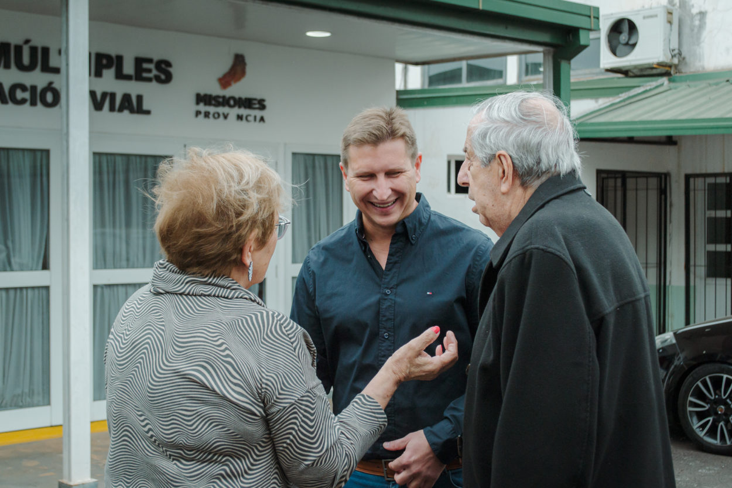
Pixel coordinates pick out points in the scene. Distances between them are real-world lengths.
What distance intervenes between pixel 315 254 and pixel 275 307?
540cm

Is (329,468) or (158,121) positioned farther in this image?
(158,121)

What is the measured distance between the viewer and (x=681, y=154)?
11.6m

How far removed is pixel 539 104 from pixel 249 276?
886 millimetres

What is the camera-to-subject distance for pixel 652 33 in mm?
11078

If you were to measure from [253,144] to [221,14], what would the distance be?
1.56 m

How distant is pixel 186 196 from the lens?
196 cm

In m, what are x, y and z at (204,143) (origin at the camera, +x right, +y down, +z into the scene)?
(-1.56, -0.98, 7.69)

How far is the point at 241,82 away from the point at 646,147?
6.38 meters

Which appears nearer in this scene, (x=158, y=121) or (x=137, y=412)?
(x=137, y=412)

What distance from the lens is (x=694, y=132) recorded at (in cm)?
931

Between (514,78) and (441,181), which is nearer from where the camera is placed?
(441,181)

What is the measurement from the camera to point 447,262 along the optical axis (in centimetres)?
268

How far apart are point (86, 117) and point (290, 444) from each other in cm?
336

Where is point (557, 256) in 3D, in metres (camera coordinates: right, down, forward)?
(0.45, 0.03, 1.84)

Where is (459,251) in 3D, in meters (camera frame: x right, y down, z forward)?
(0.32, 0.02, 2.70)

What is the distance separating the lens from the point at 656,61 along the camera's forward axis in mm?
11156

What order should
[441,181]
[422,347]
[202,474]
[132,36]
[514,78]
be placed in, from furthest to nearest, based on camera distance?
[514,78] > [441,181] > [132,36] > [422,347] > [202,474]

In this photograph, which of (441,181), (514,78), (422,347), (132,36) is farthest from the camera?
(514,78)

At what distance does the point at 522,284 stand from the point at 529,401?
271 mm

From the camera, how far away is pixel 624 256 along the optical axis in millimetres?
1967

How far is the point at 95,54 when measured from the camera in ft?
22.6

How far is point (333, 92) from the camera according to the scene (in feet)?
27.5
